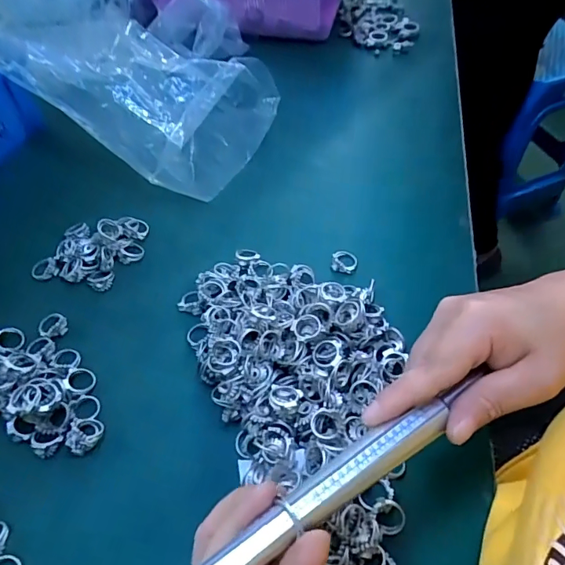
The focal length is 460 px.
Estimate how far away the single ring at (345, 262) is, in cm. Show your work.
Endpoints: (330, 262), (357, 262)
Real span ≈ 2.4 cm
Apparent span = 357 - 330 = 27 px
Distance from the camera = focal length · real span / apparent span = 460 · 2.4 / 27 = 40.9 cm
